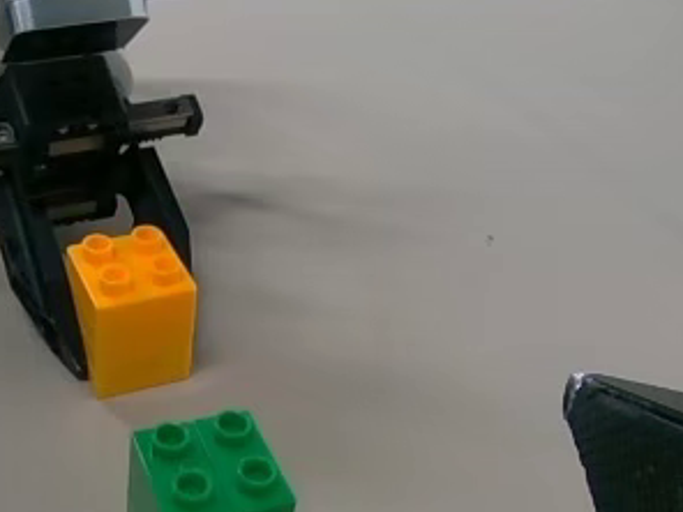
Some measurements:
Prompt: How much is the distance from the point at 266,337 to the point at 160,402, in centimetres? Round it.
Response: 5

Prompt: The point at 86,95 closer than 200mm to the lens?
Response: no

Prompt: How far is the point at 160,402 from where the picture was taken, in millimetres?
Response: 262

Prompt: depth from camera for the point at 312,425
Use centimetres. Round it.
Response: 26

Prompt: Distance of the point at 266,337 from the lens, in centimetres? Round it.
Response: 30

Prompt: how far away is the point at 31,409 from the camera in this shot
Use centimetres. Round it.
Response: 25

